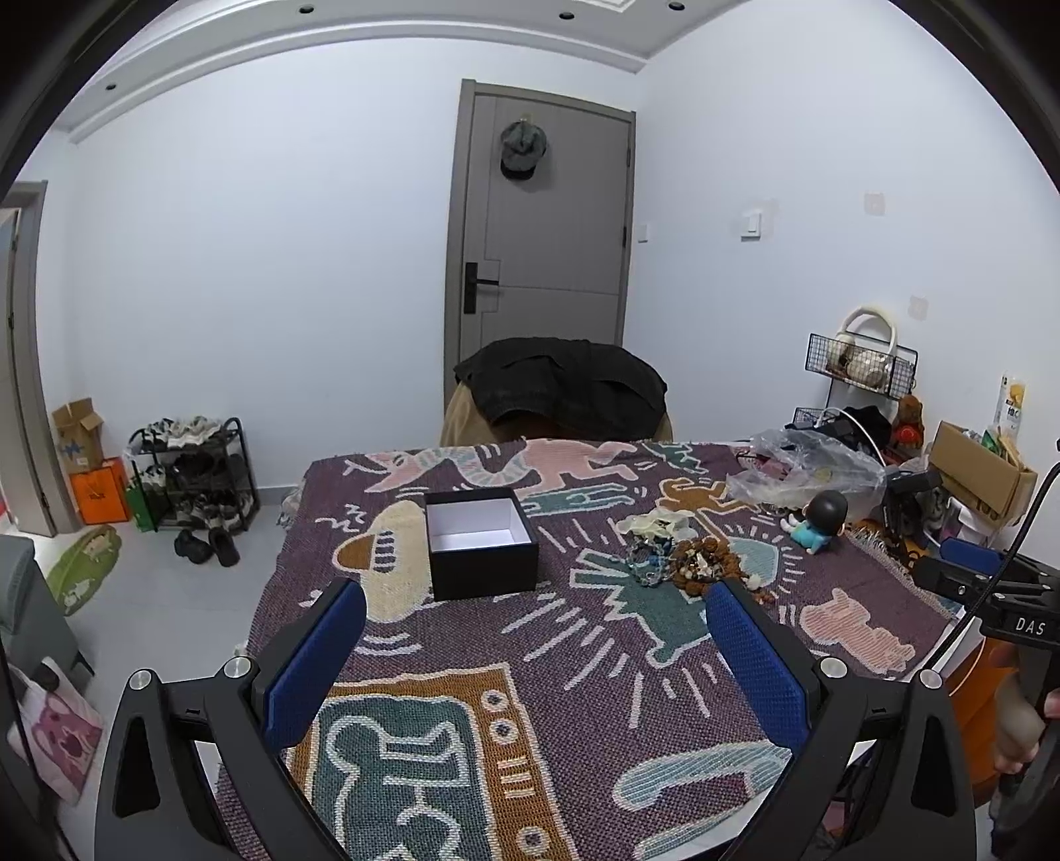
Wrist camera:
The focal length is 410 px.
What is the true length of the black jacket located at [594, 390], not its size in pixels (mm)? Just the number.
493
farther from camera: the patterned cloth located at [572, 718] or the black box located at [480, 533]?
black box
